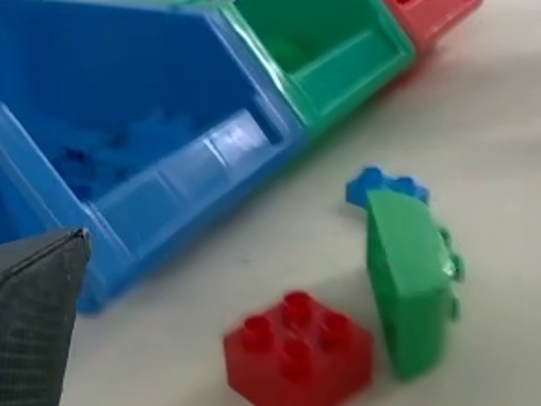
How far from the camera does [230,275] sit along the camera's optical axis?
0.897ft

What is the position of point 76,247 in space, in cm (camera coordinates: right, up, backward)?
(-2.5, -0.6, -9.5)

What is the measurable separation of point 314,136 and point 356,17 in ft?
0.369

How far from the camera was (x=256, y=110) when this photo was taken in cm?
29.0

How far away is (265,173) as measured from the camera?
282mm

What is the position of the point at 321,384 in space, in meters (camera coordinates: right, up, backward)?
(0.014, -0.050, -0.199)

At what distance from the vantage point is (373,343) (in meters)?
0.209

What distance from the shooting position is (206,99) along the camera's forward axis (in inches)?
12.46

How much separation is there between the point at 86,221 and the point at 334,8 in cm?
22.0

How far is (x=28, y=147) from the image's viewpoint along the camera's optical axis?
0.737ft

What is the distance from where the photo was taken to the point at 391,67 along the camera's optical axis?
0.360m

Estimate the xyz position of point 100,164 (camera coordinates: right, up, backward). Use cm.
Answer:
(-7.6, 1.8, -32.6)

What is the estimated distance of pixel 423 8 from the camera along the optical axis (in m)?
0.411

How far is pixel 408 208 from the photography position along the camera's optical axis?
0.247 meters
